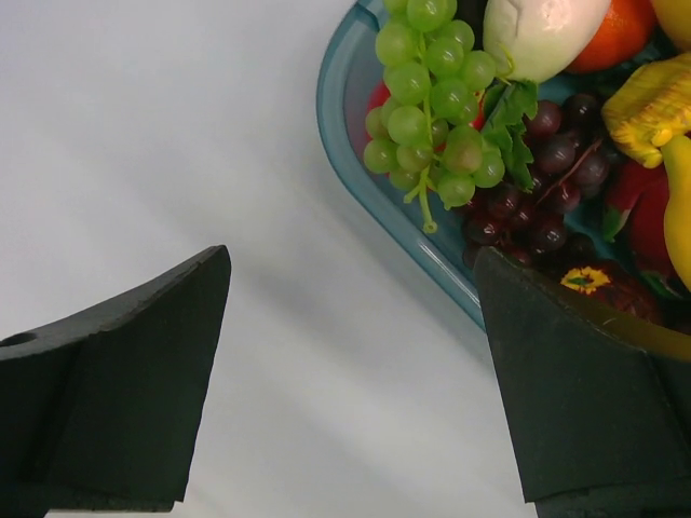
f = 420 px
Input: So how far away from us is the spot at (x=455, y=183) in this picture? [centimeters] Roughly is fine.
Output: The camera is 22 cm from the spot at (x=455, y=183).
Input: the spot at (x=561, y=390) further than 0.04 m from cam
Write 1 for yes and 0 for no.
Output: 1
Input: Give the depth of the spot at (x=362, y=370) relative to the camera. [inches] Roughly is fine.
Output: Its depth is about 13 in.
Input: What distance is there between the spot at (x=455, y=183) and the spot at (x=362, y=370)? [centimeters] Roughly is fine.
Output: The distance is about 17 cm.
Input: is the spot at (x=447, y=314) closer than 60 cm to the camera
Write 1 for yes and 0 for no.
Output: 1
